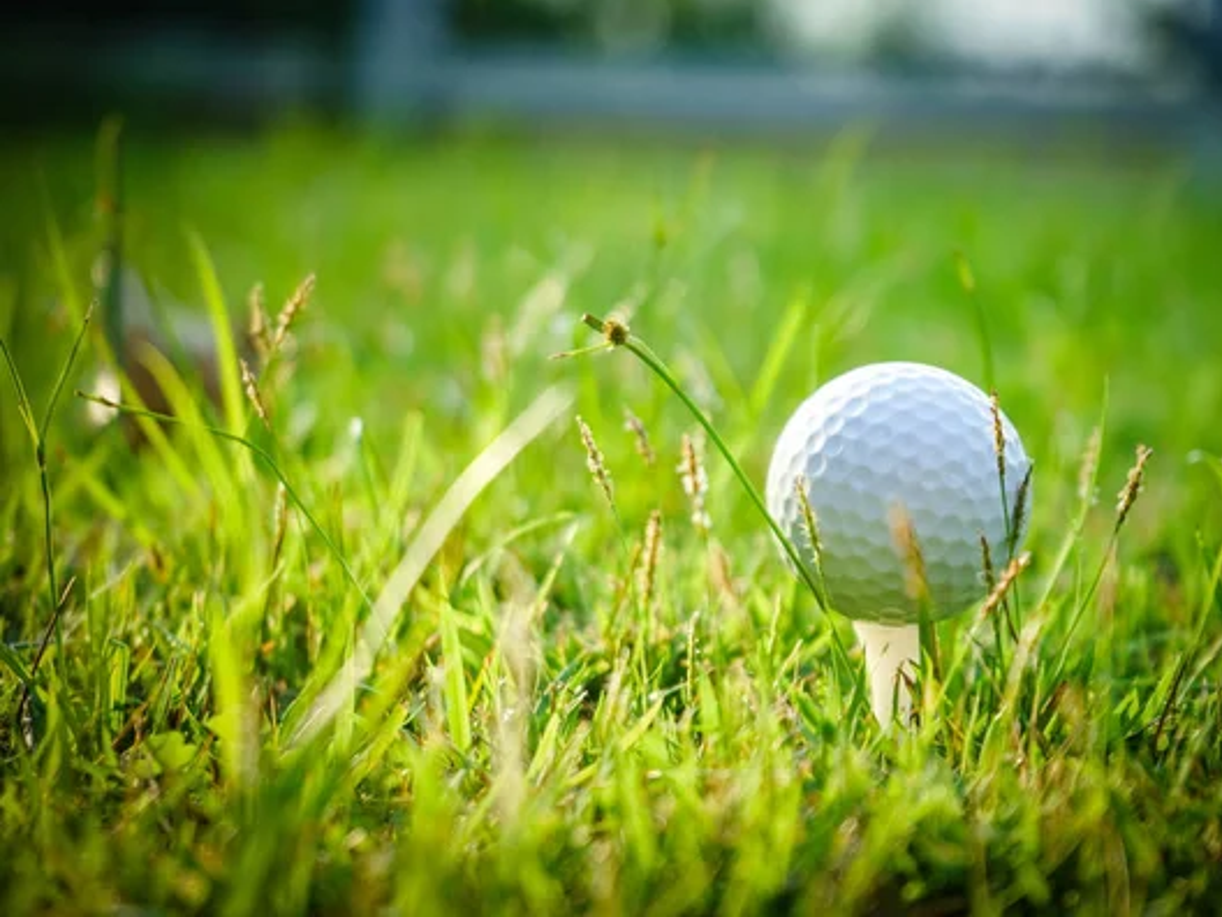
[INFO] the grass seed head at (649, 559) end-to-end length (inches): 0.6
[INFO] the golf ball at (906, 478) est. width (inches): 1.7
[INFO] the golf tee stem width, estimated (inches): 0.3
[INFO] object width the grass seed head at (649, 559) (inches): 0.1
